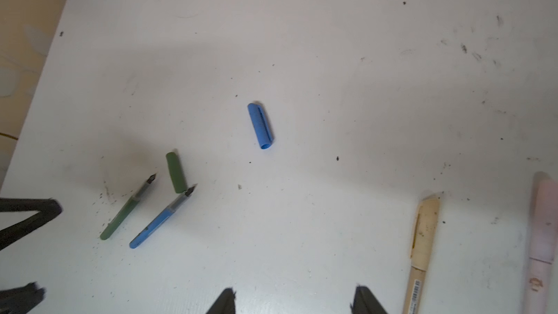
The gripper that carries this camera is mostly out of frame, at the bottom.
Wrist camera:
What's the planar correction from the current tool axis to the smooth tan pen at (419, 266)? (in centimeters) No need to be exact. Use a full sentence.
Aligning the claw with the smooth tan pen at (419, 266) in gripper coordinates takes 11 cm to the right and 8 cm down.
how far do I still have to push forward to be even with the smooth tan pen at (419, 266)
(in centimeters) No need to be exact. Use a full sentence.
The forward offset of the smooth tan pen at (419, 266) from the gripper's fingertips along the gripper's pointing direction is 8 cm.
